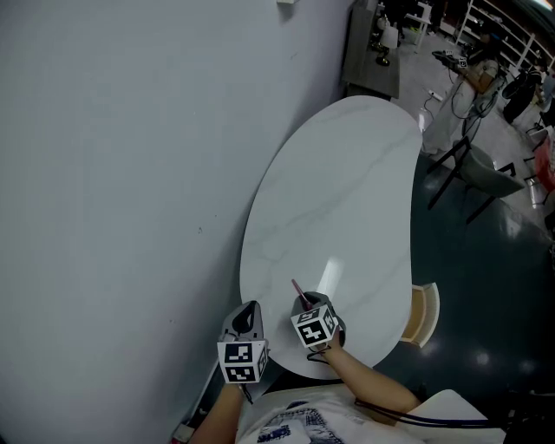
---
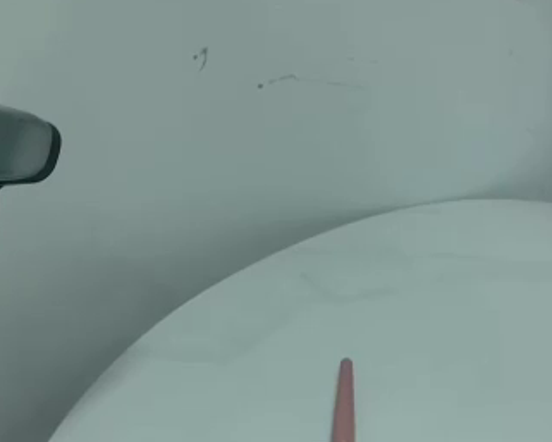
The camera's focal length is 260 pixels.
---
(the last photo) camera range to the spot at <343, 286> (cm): 22
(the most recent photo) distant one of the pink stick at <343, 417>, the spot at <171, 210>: spot at <171, 210>
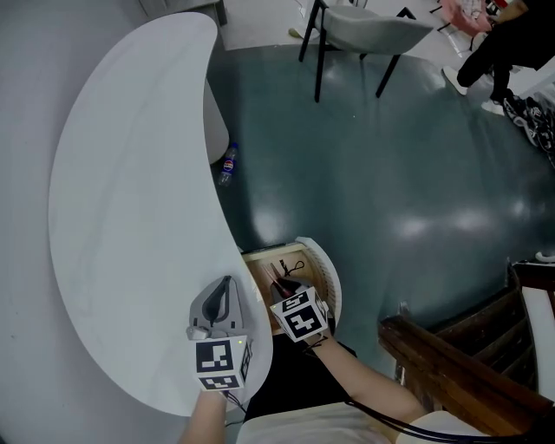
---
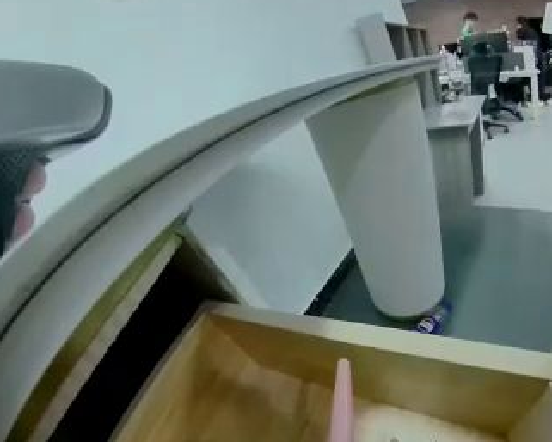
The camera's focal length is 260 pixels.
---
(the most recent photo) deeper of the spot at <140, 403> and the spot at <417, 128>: spot at <417, 128>
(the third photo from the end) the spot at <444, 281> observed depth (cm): 20
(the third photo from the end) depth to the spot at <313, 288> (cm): 23
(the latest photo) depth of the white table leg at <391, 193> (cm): 60
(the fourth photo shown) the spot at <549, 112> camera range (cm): 275
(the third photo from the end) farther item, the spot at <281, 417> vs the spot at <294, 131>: spot at <294, 131>
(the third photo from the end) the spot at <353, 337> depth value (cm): 16
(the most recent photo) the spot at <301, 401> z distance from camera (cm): 20
